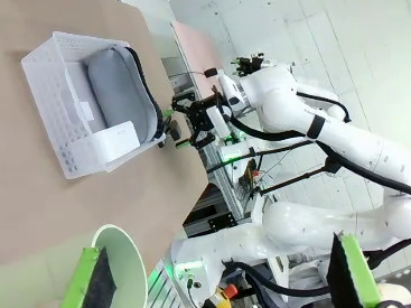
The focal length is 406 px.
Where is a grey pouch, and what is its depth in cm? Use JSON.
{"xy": [118, 84], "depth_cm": 73.3}
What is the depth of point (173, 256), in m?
1.122
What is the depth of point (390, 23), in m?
2.933
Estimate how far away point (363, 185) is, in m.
3.243
